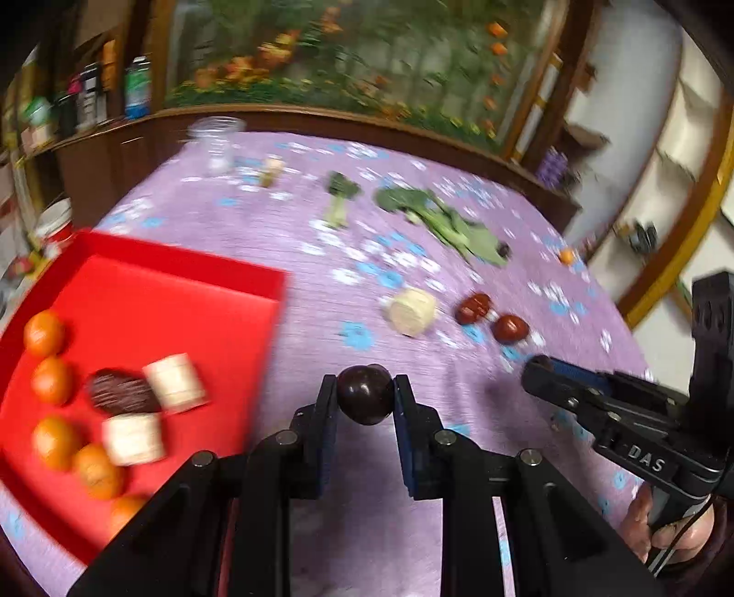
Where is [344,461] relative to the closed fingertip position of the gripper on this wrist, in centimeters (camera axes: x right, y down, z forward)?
(-1.3, 5.7, 2.2)

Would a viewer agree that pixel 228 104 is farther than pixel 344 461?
Yes

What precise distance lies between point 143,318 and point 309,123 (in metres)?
1.17

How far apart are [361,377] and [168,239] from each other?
269 mm

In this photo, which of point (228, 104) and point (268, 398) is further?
point (228, 104)

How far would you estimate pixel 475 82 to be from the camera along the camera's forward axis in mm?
991

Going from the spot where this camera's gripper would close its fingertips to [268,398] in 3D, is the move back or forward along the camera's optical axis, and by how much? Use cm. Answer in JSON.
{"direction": "forward", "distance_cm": 3.8}

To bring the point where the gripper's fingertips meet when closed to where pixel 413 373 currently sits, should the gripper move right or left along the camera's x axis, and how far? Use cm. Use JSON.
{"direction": "right", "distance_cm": 3.6}

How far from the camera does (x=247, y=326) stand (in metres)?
0.20

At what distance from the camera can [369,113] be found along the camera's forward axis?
1.06 metres

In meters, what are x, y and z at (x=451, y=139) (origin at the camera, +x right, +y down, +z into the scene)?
(0.413, -0.827, 1.150)

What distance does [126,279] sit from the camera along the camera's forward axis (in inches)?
7.18

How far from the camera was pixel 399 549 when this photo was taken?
118mm

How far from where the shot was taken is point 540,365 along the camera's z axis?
0.478ft

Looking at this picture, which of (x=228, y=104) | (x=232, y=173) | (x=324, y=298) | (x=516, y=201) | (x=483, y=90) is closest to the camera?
(x=324, y=298)

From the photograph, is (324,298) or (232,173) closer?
(324,298)

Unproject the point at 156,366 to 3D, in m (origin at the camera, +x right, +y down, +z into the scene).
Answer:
(-0.120, 0.033, 0.127)

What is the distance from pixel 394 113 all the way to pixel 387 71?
218 mm

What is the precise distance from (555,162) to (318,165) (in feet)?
4.65

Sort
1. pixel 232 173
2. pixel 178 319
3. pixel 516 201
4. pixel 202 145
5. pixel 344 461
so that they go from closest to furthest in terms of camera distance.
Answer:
pixel 344 461 → pixel 178 319 → pixel 202 145 → pixel 232 173 → pixel 516 201

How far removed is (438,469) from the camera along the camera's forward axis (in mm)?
69

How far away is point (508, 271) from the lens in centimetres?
35.8

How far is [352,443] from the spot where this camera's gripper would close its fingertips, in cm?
5.8

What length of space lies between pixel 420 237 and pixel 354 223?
0.279 ft

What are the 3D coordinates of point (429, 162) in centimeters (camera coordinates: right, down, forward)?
(15.3, -35.4, 60.6)

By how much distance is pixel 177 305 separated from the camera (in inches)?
7.36

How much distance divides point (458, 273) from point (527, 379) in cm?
18.0
